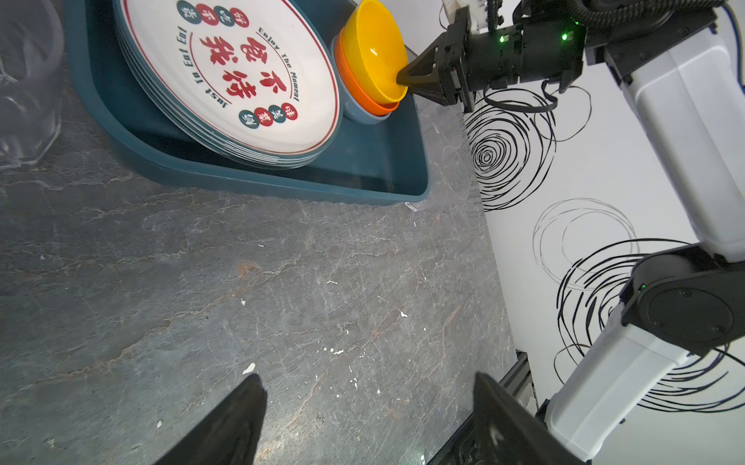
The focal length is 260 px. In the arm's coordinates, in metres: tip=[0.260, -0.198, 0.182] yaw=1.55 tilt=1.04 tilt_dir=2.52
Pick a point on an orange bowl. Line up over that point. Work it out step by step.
Orange bowl: at (376, 109)
Where the gripper would land: (217, 355)
Error right in the image ≈ 0.130 m
Error up in the image ≈ 0.281 m
Image right, in the arm's axes = (cos(yaw), sin(yaw)) = (cos(1.55), sin(1.55)) = (0.021, 1.000)
Image up, in the arm's axes = (-sin(yaw), cos(yaw)) = (-1.000, 0.021)
Move = error right * image right + error up * image up = 0.130 * (0.021, 1.000) + 0.281 * (-1.000, 0.021) = (-0.278, 0.136) m
Goal = tip + move = (0.260, -0.198) + (-0.278, 0.136) = (-0.018, -0.062) m
Length of the move = sqrt((-0.278)^2 + 0.136^2) = 0.309 m
Lined up already (within 0.02 m)? 0.309 >= 0.02, so no
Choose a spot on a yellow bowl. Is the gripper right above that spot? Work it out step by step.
Yellow bowl: at (373, 47)
Where the gripper would land: (217, 355)
Error right in the image ≈ 0.116 m
Error up in the image ≈ 0.365 m
Image right, in the arm's axes = (cos(yaw), sin(yaw)) = (cos(1.55), sin(1.55)) = (0.021, 1.000)
Image up, in the arm's axes = (-sin(yaw), cos(yaw)) = (-1.000, 0.021)
Move = error right * image right + error up * image up = 0.116 * (0.021, 1.000) + 0.365 * (-1.000, 0.021) = (-0.363, 0.124) m
Goal = tip + move = (0.260, -0.198) + (-0.363, 0.124) = (-0.103, -0.074) m
Length of the move = sqrt((-0.363)^2 + 0.124^2) = 0.384 m
Lined up (within 0.02 m)? 0.384 >= 0.02, so no
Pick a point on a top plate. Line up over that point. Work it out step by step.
Top plate: at (239, 59)
Where the gripper would land: (217, 355)
Error right in the image ≈ -0.031 m, ignoring height (the point only appears right of the landing spot because of the viewpoint)
Error up in the image ≈ 0.253 m
Image right, in the arm's axes = (cos(yaw), sin(yaw)) = (cos(1.55), sin(1.55)) = (0.021, 1.000)
Image up, in the arm's axes = (-sin(yaw), cos(yaw)) = (-1.000, 0.021)
Move = error right * image right + error up * image up = -0.031 * (0.021, 1.000) + 0.253 * (-1.000, 0.021) = (-0.254, -0.026) m
Goal = tip + move = (0.260, -0.198) + (-0.254, -0.026) = (0.006, -0.224) m
Length of the move = sqrt((-0.254)^2 + (-0.026)^2) = 0.255 m
Lined up already (within 0.02 m)? 0.255 >= 0.02, so no
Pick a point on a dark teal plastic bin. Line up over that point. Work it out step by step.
Dark teal plastic bin: at (371, 167)
Where the gripper would land: (217, 355)
Error right in the image ≈ 0.172 m
Error up in the image ≈ 0.240 m
Image right, in the arm's axes = (cos(yaw), sin(yaw)) = (cos(1.55), sin(1.55)) = (0.021, 1.000)
Image up, in the arm's axes = (-sin(yaw), cos(yaw)) = (-1.000, 0.021)
Move = error right * image right + error up * image up = 0.172 * (0.021, 1.000) + 0.240 * (-1.000, 0.021) = (-0.236, 0.177) m
Goal = tip + move = (0.260, -0.198) + (-0.236, 0.177) = (0.024, -0.021) m
Length of the move = sqrt((-0.236)^2 + 0.177^2) = 0.295 m
Lined up already (within 0.02 m)? 0.295 >= 0.02, so no
